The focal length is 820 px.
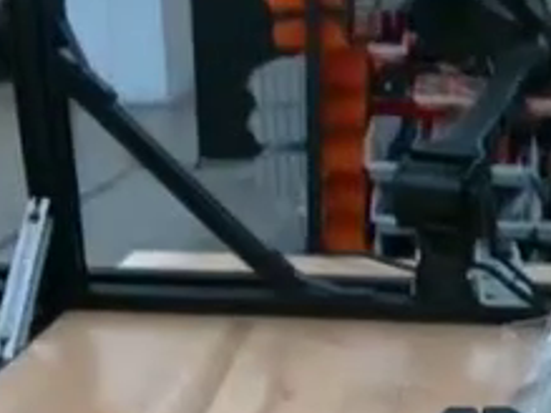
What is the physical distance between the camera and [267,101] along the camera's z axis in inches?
117.51

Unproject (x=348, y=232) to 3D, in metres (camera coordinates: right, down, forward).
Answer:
(0.267, 0.096, 2.900)

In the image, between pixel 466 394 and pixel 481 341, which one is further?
pixel 481 341

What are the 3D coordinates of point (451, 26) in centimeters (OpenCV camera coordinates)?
(11.7, -11.8, 53.8)

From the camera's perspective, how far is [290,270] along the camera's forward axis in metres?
0.764

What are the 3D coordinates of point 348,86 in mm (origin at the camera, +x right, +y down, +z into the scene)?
(252, -392, 2747)

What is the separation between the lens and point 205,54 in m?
4.800

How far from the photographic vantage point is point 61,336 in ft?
2.450

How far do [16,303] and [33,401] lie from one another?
0.130m

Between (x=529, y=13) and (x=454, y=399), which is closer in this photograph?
(x=529, y=13)

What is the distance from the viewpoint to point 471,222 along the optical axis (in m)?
0.714

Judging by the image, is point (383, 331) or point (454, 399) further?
point (383, 331)

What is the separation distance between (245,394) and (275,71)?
2.385 m

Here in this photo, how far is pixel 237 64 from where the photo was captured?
15.576 feet

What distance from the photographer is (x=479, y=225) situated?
28.18 inches

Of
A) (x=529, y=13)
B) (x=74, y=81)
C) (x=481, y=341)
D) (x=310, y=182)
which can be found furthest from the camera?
(x=310, y=182)

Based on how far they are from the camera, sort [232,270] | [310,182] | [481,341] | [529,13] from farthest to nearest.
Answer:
[310,182] > [232,270] > [481,341] > [529,13]

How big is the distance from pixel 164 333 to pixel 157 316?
0.050 metres

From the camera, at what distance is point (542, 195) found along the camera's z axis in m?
2.312

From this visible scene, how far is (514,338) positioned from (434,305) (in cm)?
8.1

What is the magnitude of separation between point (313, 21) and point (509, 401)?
223.2cm

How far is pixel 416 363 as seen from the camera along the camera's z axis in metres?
0.658

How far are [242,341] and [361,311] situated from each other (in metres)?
0.115
